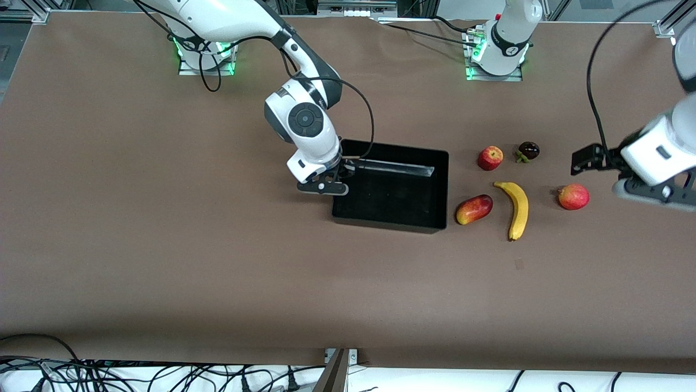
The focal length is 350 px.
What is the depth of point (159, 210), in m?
1.096
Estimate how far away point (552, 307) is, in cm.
100.8
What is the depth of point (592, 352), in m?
0.968
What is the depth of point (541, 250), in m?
1.059
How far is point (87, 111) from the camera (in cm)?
121.2
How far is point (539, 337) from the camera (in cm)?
98.1
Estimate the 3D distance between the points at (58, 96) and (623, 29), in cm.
205.4
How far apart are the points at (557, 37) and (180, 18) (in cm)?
130.2
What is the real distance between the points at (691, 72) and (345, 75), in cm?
95.5
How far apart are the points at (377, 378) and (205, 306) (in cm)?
51.5
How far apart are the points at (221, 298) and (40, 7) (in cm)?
133.1
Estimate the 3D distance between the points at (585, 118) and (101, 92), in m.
1.667
